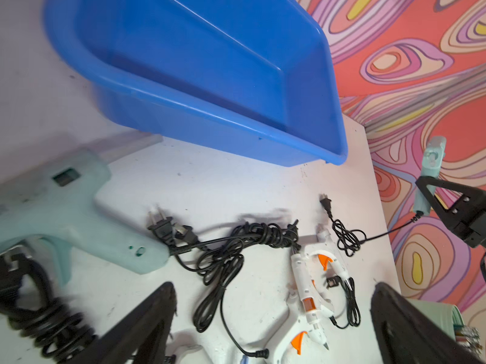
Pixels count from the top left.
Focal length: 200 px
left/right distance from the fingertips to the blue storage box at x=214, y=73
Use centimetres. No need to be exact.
11 to the left
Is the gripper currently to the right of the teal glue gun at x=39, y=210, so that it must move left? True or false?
True.
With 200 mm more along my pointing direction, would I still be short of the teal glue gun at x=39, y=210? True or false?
False.
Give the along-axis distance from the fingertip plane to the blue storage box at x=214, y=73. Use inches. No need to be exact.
14
